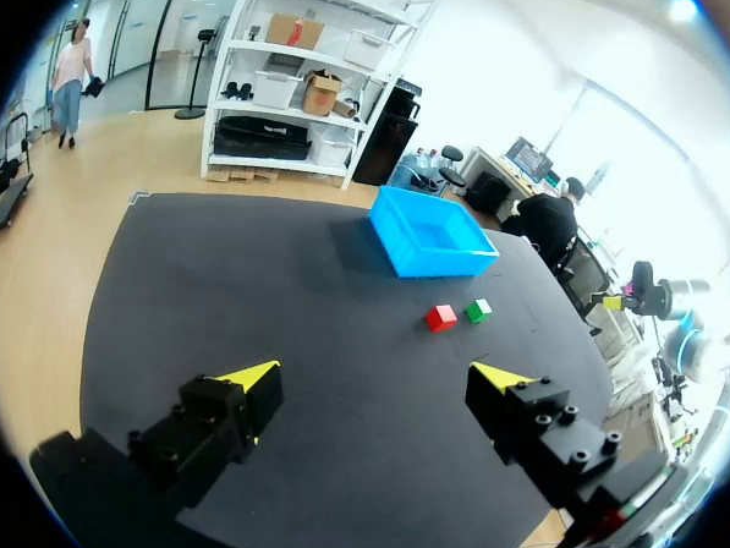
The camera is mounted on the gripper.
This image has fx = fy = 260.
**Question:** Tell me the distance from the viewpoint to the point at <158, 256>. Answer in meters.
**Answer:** 0.255 meters

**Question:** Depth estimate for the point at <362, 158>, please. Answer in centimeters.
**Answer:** 196.7 centimeters

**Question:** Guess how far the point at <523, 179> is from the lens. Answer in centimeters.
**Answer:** 241.0 centimeters

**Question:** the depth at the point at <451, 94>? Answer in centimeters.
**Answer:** 193.5 centimeters

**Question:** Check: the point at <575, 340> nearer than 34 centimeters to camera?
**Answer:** no

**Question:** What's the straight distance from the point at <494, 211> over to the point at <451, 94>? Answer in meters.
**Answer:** 1.553 meters

